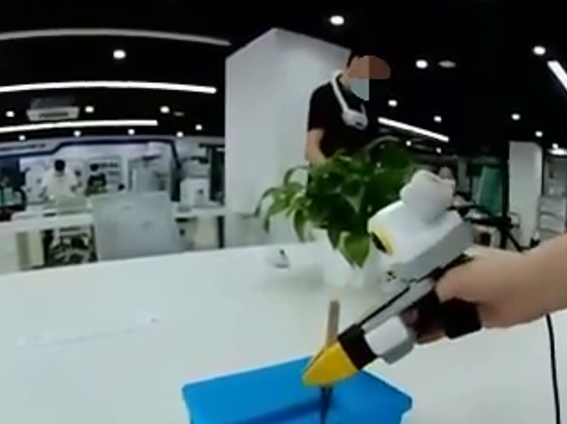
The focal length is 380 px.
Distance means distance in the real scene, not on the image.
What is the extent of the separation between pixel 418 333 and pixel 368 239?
1.572 ft

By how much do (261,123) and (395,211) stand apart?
10.294 feet

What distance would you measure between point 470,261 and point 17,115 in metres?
5.598

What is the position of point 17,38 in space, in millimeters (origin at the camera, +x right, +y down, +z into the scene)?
(-2561, -1941, 2886)

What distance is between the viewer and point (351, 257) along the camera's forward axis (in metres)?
0.765

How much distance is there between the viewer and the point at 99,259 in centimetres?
154.0

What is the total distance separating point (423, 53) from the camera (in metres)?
3.735

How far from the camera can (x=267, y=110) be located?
128.31 inches

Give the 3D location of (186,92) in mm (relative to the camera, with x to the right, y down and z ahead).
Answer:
(-1282, -1696, 4975)

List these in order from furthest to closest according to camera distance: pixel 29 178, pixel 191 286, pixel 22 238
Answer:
pixel 29 178 > pixel 22 238 > pixel 191 286

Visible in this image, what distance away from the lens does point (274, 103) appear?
3176 mm

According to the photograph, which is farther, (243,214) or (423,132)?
(423,132)

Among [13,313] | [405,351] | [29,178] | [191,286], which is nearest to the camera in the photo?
[405,351]

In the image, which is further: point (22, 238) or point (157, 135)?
point (157, 135)

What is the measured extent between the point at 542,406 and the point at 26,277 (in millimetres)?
1118

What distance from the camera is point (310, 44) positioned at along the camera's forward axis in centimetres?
330.5

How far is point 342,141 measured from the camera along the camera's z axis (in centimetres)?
164.0

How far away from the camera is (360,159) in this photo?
794 mm

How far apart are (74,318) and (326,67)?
3.301 m

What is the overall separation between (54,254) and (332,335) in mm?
4126

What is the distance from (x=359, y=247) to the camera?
2.488ft

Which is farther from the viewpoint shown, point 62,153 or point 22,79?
point 62,153

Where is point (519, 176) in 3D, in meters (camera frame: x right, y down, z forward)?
(3.426, -0.661, 4.774)
